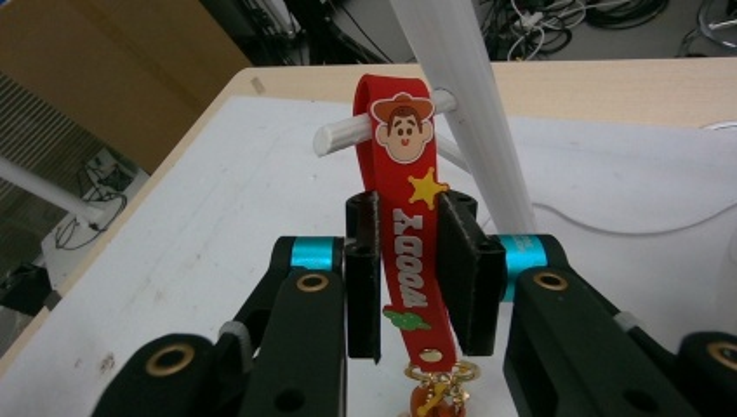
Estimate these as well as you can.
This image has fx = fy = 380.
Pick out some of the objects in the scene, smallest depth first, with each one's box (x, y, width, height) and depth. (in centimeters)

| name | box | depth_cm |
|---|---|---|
| white rack stand | [315, 0, 222, 233] | 10.7 |
| cardboard box | [0, 0, 250, 172] | 150.2 |
| white rack stand | [0, 156, 103, 68] | 181.9 |
| black cable | [54, 165, 73, 85] | 194.9 |

